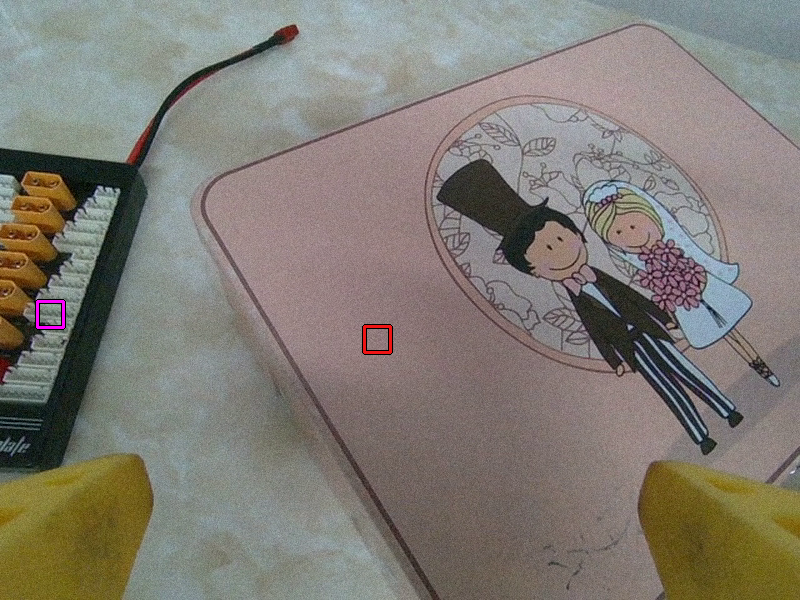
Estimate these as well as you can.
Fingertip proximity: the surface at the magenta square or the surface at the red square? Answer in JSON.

{"result": "surface at the red square"}

